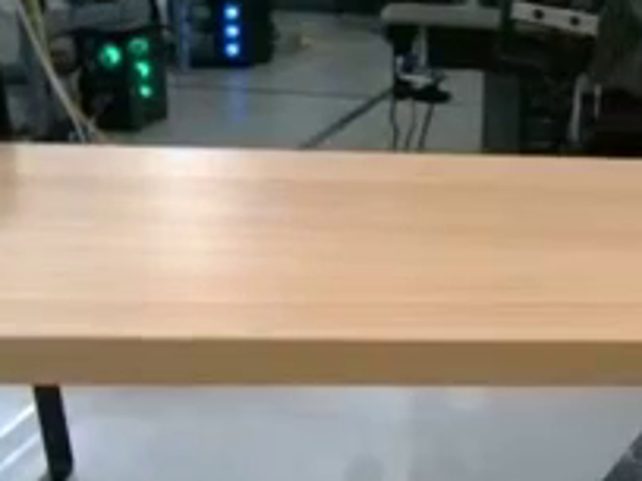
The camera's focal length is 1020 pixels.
(1) Depth check: which is nearer the camera, the spot at pixel x=99, y=391 or the spot at pixel x=221, y=45?
Solution: spot at pixel x=99, y=391
(2) Is it more than 30 inches from the camera to the spot at pixel x=457, y=457? Yes or no?
Solution: no
(3) Which is more close to camera, the spot at pixel x=171, y=381 or the spot at pixel x=464, y=161?
Solution: spot at pixel x=171, y=381
(4) How far is the spot at pixel x=108, y=268 from me, looking through this camera, in inches? Just the number.
Solution: 11.5
(5) So how far away from us is the spot at pixel x=114, y=249 in this picture, in inches? Just the number.
Solution: 12.1
(6) In the actual world, the spot at pixel x=171, y=381 is how far from the spot at pixel x=464, y=161, in inches? Just the number.
Solution: 7.9
